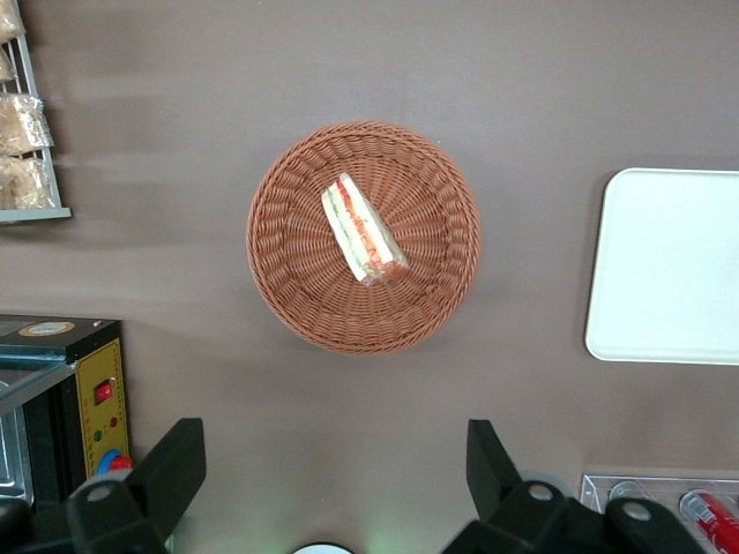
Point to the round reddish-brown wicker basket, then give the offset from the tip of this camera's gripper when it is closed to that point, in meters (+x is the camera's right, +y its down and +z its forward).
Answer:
(289, 289), offset (-0.100, -0.044, 0.441)

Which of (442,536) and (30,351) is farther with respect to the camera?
(442,536)

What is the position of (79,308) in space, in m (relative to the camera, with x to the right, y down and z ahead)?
(-0.426, 0.037, 0.646)

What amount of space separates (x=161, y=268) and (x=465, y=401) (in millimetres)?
479

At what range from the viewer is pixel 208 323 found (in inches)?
25.39

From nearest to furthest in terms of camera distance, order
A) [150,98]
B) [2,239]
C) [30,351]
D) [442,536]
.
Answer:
[30,351]
[150,98]
[2,239]
[442,536]

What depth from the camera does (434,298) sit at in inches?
23.53

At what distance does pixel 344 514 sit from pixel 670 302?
57.6 centimetres

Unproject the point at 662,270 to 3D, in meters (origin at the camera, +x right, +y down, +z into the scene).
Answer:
(0.398, -0.017, 0.611)

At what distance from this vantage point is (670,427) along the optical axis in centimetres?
66.2

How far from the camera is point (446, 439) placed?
2.210 feet

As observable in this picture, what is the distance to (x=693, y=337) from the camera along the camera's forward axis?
630 mm

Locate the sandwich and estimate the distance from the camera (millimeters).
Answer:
(361,231), 507 millimeters

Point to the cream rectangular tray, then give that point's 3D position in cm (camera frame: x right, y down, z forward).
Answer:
[670,266], at (40.8, -2.3, 61.0)

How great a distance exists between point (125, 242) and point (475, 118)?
506 millimetres

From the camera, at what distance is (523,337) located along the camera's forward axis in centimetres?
63.8

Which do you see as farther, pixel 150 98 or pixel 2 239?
pixel 2 239

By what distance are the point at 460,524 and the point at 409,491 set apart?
0.329 feet

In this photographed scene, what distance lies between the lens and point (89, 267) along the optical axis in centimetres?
63.3

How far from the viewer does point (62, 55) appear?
22.67 inches
